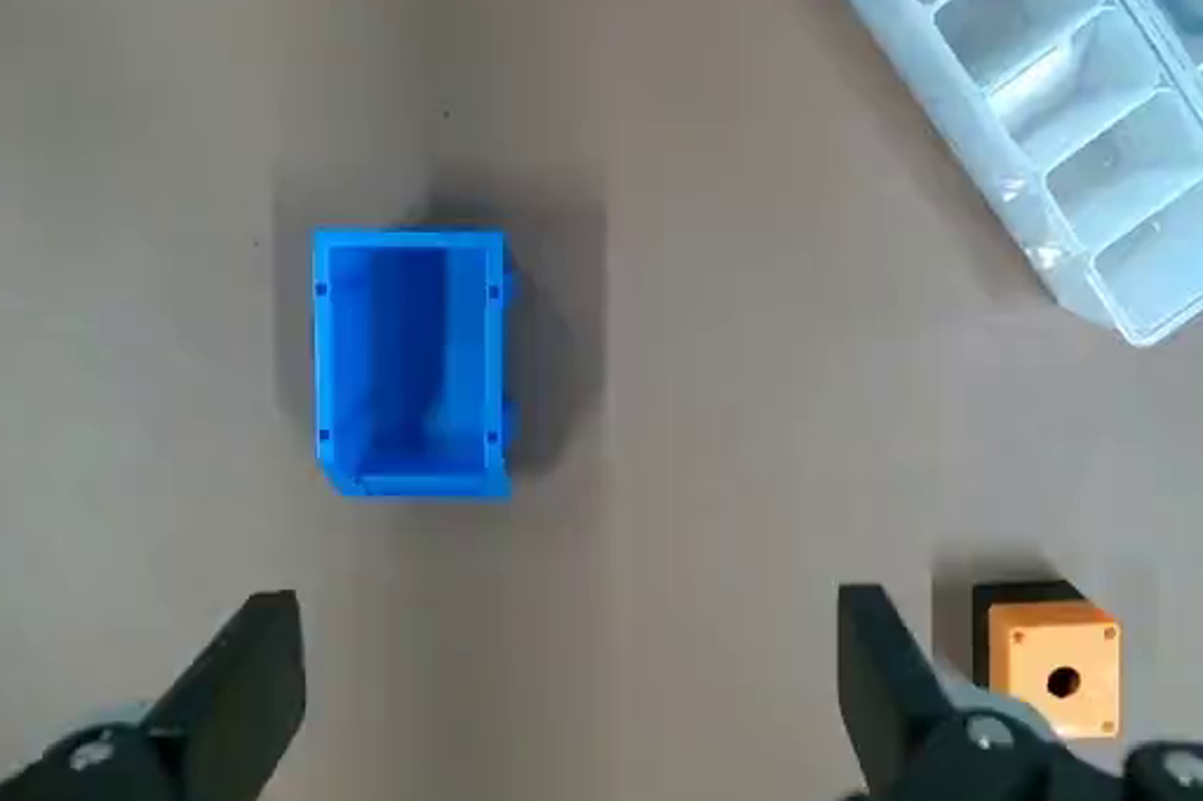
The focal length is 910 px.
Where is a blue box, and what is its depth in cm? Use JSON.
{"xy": [407, 304], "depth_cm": 60.8}
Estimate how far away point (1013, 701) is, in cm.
57.8
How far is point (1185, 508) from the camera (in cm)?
62.3
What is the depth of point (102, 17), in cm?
59.8
